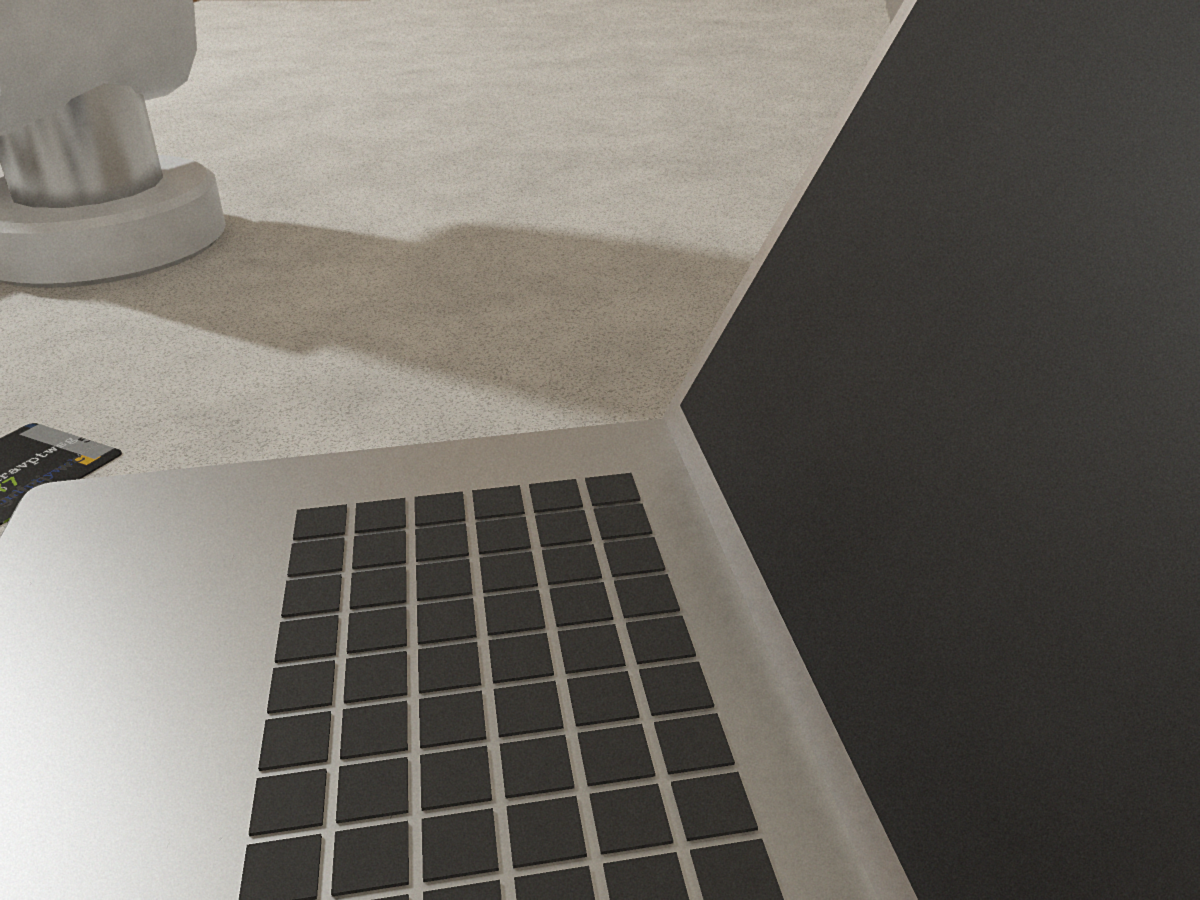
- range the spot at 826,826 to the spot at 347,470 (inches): 8
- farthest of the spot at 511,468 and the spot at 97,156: spot at 97,156
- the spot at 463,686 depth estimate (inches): 11
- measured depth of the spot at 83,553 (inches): 13
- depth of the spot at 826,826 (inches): 9
